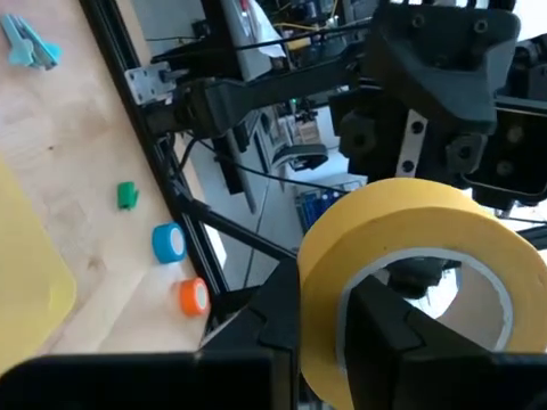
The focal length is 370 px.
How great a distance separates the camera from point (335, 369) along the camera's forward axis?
9.3cm

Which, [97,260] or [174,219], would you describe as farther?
[174,219]

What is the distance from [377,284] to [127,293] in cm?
43.6

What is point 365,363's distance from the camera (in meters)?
0.078

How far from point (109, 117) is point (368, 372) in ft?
1.707

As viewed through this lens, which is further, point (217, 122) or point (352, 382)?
point (217, 122)

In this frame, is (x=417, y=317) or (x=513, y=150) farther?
(x=513, y=150)

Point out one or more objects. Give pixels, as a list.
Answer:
- large yellow tape roll [415,279]

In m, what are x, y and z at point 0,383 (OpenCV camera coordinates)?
(-0.027, 0.018, 0.037)

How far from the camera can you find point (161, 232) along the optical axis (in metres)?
0.555

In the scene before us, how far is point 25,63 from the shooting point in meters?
0.363

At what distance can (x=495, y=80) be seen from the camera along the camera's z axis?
0.154 m

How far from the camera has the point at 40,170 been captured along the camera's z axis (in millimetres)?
368

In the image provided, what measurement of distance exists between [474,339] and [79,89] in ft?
1.623

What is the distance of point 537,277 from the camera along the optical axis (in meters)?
0.082

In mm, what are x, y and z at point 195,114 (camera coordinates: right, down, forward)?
(-120, -139, 570)

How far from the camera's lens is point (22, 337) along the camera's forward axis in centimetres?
25.8

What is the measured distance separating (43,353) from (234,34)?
701 mm
